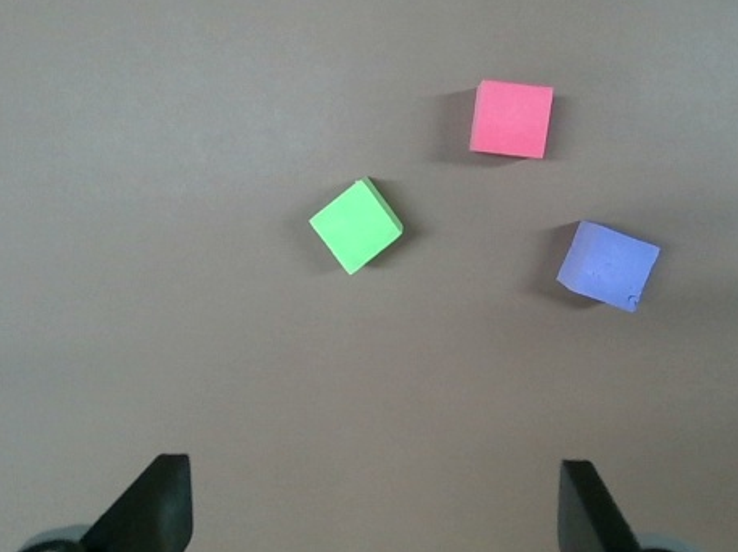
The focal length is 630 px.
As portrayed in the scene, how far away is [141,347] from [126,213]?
0.447 ft

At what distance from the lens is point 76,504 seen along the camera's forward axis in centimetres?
69.3

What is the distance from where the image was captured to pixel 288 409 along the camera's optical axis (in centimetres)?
65.0

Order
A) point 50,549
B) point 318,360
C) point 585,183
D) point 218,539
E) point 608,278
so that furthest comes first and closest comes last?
1. point 218,539
2. point 318,360
3. point 585,183
4. point 608,278
5. point 50,549

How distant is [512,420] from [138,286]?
1.310ft

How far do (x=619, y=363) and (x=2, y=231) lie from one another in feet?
2.06

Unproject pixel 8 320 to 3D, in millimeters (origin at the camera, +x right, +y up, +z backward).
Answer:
(-364, -45, -661)

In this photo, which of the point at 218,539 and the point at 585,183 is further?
the point at 218,539

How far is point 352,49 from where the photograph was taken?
0.58 metres

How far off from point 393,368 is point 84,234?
1.092 ft

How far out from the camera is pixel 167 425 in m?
0.67

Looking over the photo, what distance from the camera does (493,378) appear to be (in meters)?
0.62

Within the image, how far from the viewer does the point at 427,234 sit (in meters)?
0.60

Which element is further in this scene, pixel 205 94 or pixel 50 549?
pixel 205 94

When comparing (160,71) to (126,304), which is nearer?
(160,71)

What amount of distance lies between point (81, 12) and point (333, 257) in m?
0.33

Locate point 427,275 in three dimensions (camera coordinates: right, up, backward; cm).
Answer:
(5.7, 0.1, -61.0)

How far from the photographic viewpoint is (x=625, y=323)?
60.0cm

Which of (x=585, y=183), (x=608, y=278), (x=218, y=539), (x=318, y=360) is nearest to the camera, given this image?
(x=608, y=278)

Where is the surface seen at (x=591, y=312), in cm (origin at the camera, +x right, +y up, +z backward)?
(21.9, -3.6, -60.1)

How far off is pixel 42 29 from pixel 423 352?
47.7 centimetres

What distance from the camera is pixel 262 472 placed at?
666 millimetres

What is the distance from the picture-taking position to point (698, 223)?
57.5 centimetres
